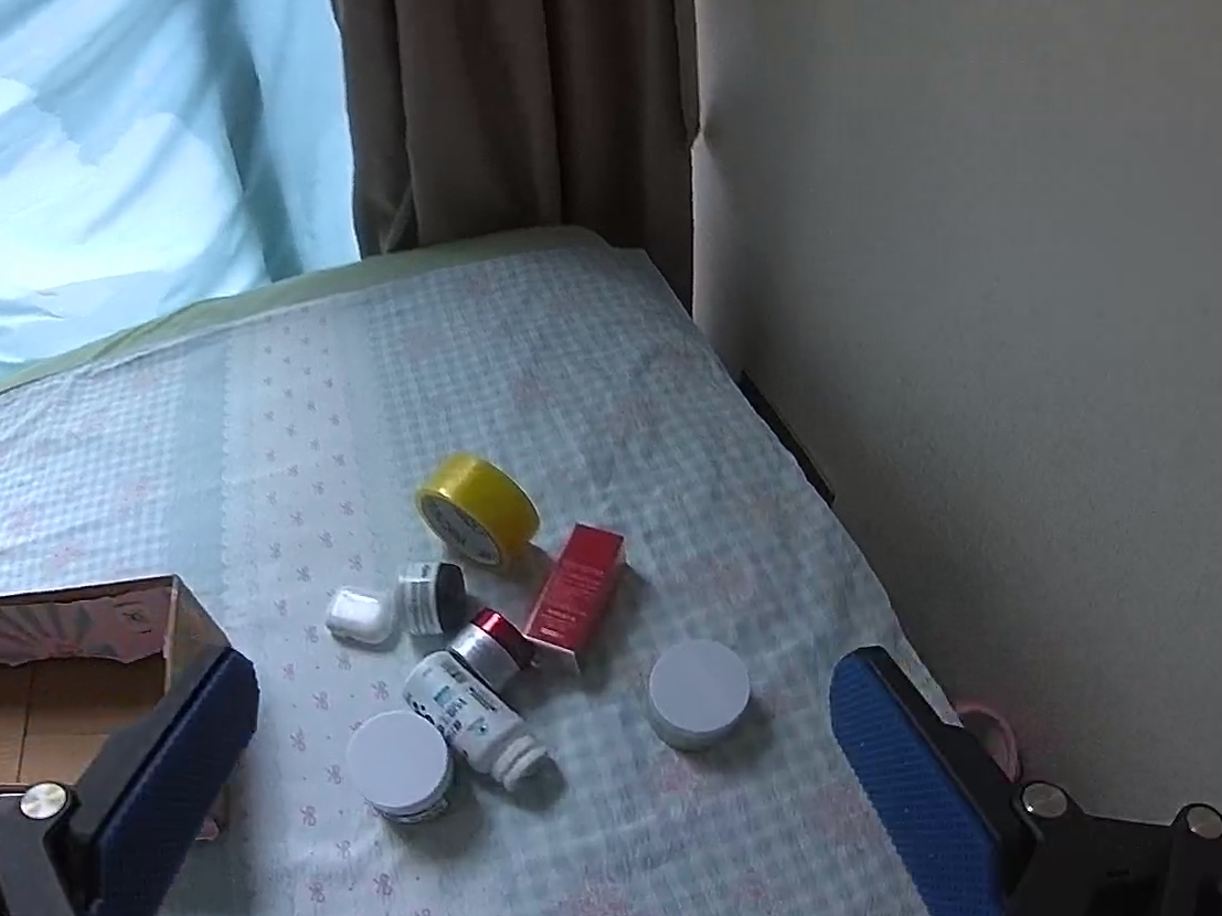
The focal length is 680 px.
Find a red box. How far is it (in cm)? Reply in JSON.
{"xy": [573, 600], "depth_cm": 48.9}
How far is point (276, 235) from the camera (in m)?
1.075
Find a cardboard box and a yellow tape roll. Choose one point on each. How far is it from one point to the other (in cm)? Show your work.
Cardboard box: at (16, 690), depth: about 47.3 cm
Yellow tape roll: at (469, 500), depth: about 49.8 cm
Offset across the image: about 48.4 cm
Depth offset = 49.8 - 47.3 = 2.5 cm
Total distance = sqrt(offset across the image^2 + depth offset^2) = sqrt(48.4^2 + 2.5^2) = 48.5 cm
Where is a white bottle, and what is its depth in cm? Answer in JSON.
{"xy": [475, 720], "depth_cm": 42.8}
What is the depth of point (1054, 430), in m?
0.427
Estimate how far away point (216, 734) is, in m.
0.092
